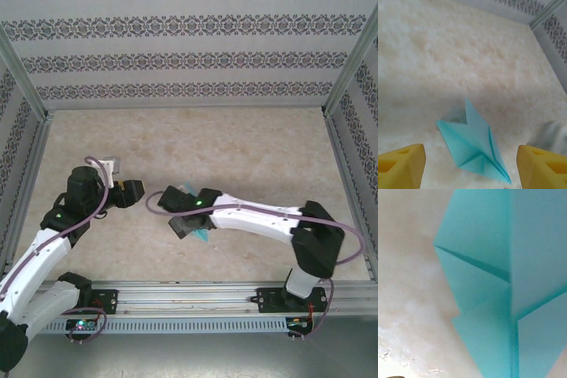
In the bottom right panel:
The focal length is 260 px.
(1) If I'm looking through this camera, how far away is the paper plane at pixel (535, 249)? Use centimetres. A rough figure will do. Return JSON.
Solution: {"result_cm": 17}
(2) What is the depth value of pixel (526, 204)? Use centimetres. A rough figure will do. Return JSON.
Solution: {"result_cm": 16}
(3) What's the distance to pixel (496, 209) from the camera position? Use centimetres. A rough figure will do. Return JSON.
Solution: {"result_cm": 17}
(4) What's the range from the camera to pixel (430, 333)? Use centimetres. A rough figure will do. Return JSON.
Solution: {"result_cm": 17}
(5) How much distance lies between the paper plane at pixel (535, 249) and pixel (392, 333), point to point? Use centimetres. A rough figure will do. Return JSON.
Solution: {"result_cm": 11}
(6) I want to know how far pixel (423, 245) is from the camera. Use centimetres. A rough figure will do. Return JSON.
Solution: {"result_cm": 17}
(7) In the actual world, pixel (430, 333) is how far from pixel (496, 301)? Use centimetres. A rough figure will do. Return JSON.
Solution: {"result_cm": 5}
